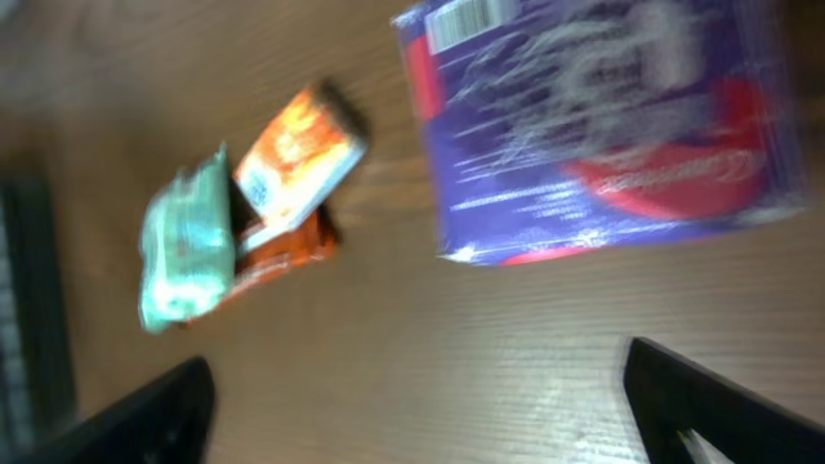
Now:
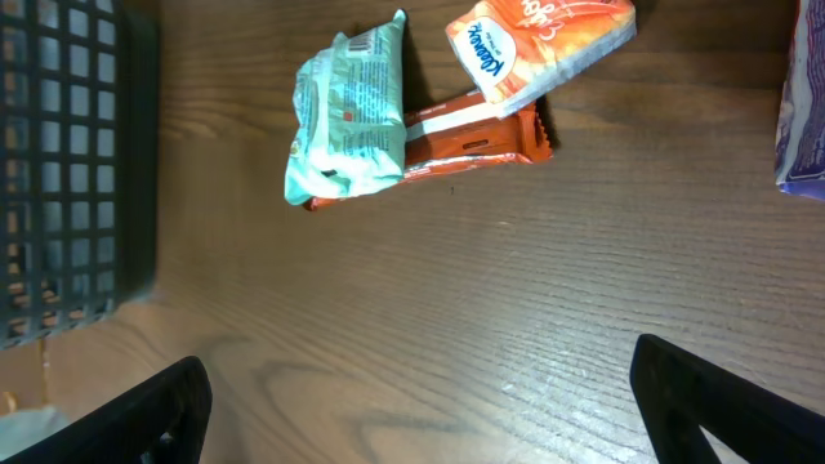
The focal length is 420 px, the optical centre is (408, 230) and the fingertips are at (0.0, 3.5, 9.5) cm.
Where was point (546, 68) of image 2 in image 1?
[302, 194]
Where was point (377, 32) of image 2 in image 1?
[200, 176]
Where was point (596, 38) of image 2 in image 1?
[328, 166]
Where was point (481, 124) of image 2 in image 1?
[280, 237]
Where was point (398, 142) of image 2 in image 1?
[224, 264]
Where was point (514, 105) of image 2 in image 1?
[294, 221]
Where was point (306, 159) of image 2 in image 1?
[152, 295]
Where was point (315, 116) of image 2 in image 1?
[155, 258]
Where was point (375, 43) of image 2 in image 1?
[198, 186]
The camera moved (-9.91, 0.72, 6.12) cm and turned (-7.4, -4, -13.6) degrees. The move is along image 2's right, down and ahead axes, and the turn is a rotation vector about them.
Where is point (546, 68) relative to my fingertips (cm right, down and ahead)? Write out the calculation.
In image 1: (302, 194)
Lens distortion: small
Corrected for the turn = (302, 194) rotated by (7.4, 4, 13.6) degrees = (348, 119)
Parallax in x = 348 - 546 = -198 px
Pixels from centre = 348 - 408 = -60 px
Depth = (focal length * move right - pixels from centre * move ahead) / parallax = (420 * (-9.91) - (-60) * 6.12) / (-198) = (-4162.2 - (-367.2)) / (-198) = -3795 / (-198) = 19.2 cm
Right of the camera = (x - centre x) * depth / focal length = (546 - 408) * 19.2 / 420 = 6.3 cm
Down from the camera = (y - centre y) * depth / focal length = (68 - 230) * 19.2 / 420 = -7.4 cm
Offset = (right, down, depth) - fingertips = (6.3, -7.4, 19.2) - (0.0, 3.5, 9.5) = (6.3, -10.9, 9.7) cm
Would closing now pinch that exact spot? no
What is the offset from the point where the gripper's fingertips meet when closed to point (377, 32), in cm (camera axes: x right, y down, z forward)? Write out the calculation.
In image 1: (200, 176)
Lens distortion: small
Corrected for the turn = (200, 176) rotated by (7.4, 4, 13.6) degrees = (254, 78)
Parallax in x = 254 - 377 = -123 px
Pixels from centre = 254 - 408 = -154 px
Depth = (focal length * move right - pixels from centre * move ahead) / parallax = (420 * (-9.91) - (-154) * 6.12) / (-123) = (-4162.2 - (-942.48)) / (-123) = -3219.72 / (-123) = 26.2 cm
Right of the camera = (x - centre x) * depth / focal length = (377 - 408) * 26.2 / 420 = -1.9 cm
Down from the camera = (y - centre y) * depth / focal length = (32 - 230) * 26.2 / 420 = -12.4 cm
Offset = (right, down, depth) - fingertips = (-1.9, -12.4, 26.2) - (0.0, 3.5, 9.5) = (-1.9, -15.9, 16.7) cm
Would closing now pinch that exact spot? no
